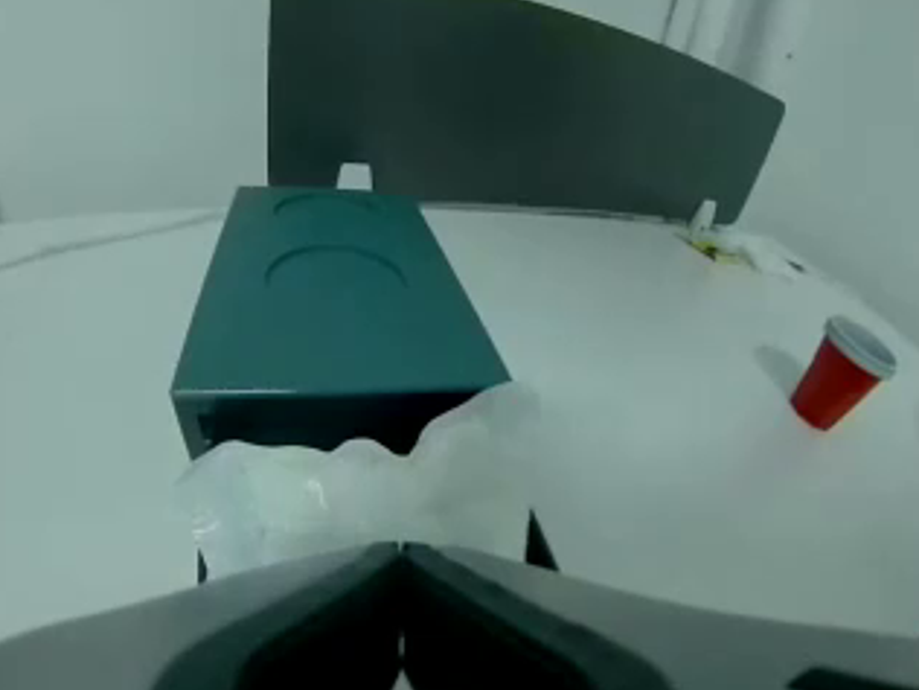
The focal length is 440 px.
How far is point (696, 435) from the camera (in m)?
0.284
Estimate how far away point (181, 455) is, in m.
0.223
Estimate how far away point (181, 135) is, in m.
0.476
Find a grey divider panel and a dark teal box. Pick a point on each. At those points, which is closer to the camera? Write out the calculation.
Grey divider panel: at (516, 97), depth ≈ 46.0 cm
Dark teal box: at (335, 318), depth ≈ 22.1 cm
Comparison: 22.1 < 46.0
Closer to the camera: dark teal box
